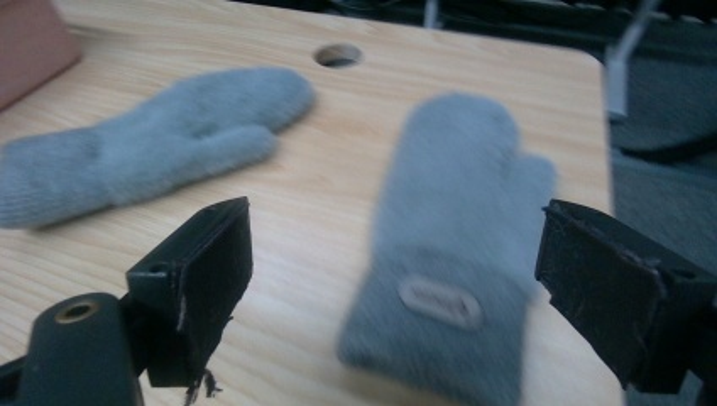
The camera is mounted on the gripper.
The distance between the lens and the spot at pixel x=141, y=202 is 25.8cm.
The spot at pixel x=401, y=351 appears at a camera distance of 15.7cm.
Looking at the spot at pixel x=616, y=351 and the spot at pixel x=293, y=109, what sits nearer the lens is the spot at pixel x=616, y=351.
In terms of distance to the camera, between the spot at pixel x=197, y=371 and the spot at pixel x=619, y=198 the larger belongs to the spot at pixel x=619, y=198.
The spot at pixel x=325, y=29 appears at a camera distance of 41.9cm.
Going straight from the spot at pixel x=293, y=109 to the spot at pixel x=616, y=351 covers 27.1cm.
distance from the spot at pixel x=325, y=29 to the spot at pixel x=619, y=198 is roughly 99.8cm
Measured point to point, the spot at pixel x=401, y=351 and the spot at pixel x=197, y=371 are 10.5cm apart.
